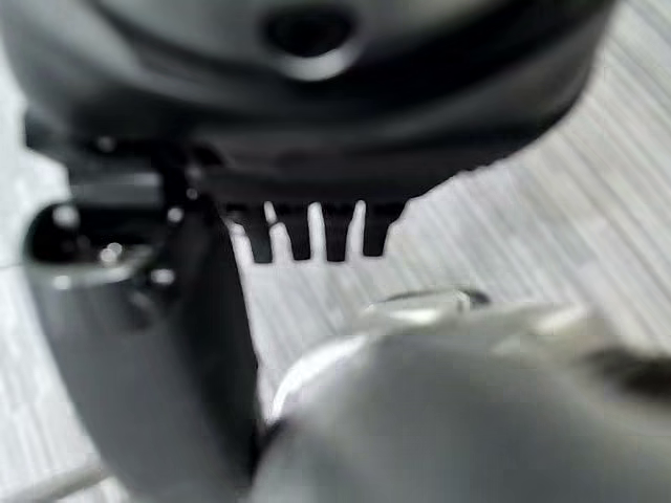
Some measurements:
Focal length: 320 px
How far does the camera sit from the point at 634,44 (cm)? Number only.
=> 51.3
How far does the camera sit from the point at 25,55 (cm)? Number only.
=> 5.7
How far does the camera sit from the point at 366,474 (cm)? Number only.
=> 12.7
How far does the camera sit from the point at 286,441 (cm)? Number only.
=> 15.3
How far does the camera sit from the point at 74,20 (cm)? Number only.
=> 5.2
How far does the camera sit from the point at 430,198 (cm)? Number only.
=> 62.8
